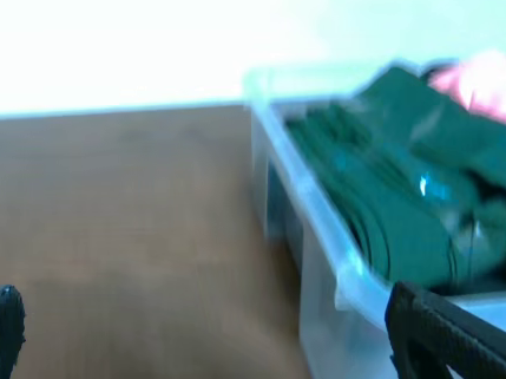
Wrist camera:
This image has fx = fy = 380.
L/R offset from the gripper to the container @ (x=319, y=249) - Right by 5.6 cm
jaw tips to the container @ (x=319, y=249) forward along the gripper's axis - 7.0 cm
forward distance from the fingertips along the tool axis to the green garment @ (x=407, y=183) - 11.1 cm
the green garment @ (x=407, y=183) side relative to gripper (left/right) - Right
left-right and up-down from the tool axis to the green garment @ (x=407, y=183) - Right by 11.4 cm and down by 2.7 cm
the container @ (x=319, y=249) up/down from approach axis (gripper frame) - Down by 3.8 cm
